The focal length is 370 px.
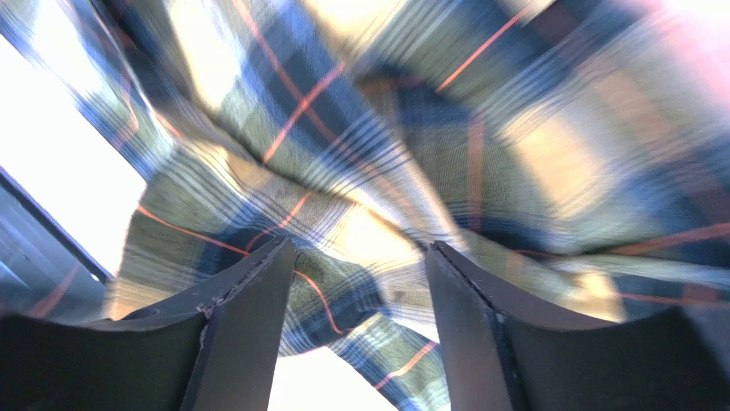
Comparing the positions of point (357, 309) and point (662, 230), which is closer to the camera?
point (662, 230)

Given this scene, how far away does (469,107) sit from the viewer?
193 millimetres

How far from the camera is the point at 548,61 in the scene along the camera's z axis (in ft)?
0.553

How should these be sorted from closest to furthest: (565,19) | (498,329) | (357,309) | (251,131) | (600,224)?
(498,329)
(565,19)
(600,224)
(251,131)
(357,309)

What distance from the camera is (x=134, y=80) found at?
231mm

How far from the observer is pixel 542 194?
0.646 ft

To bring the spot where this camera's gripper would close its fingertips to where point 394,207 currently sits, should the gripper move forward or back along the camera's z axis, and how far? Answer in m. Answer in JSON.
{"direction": "forward", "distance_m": 0.055}

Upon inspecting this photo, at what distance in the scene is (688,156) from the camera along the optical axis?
169 mm

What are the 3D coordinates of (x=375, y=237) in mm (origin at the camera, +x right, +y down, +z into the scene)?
(9, 20, 223)

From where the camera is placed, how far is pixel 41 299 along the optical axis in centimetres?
44.6

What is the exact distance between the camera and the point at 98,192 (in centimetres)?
33.2

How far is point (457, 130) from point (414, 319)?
5.23 inches

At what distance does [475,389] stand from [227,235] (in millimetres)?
188

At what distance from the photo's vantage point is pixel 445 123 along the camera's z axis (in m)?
0.203

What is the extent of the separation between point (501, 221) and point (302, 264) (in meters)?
0.132

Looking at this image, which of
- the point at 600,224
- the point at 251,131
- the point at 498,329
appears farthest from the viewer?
the point at 251,131

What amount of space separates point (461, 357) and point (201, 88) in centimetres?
21.8

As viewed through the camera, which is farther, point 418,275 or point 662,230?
point 418,275

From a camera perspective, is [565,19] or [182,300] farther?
[565,19]

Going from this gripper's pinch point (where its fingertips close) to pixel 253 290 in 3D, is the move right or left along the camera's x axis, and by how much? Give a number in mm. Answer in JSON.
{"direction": "left", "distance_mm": 28}

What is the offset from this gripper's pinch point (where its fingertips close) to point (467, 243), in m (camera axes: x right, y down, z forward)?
(0.060, 0.005, 0.056)

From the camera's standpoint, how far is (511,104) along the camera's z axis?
18.4cm

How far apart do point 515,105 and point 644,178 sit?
0.069 meters

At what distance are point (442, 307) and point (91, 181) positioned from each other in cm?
34.5

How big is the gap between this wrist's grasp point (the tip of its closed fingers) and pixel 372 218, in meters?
0.071

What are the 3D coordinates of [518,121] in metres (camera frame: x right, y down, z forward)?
(0.080, -0.042, 0.186)

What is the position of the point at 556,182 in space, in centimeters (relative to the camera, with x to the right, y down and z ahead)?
(10.2, -1.1, 19.1)
